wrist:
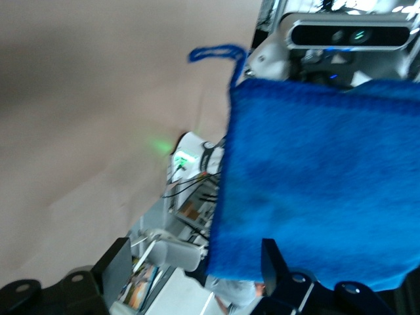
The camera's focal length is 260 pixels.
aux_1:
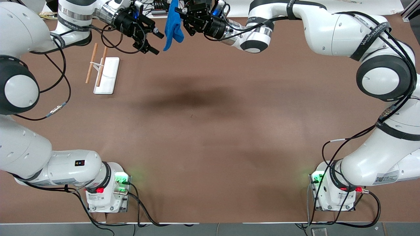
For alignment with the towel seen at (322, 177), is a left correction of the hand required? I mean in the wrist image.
No
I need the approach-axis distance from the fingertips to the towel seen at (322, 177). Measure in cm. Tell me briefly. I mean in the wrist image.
Roughly 1.3 centimetres.
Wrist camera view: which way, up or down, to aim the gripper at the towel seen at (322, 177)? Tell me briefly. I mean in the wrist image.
Up, as the camera sees it.
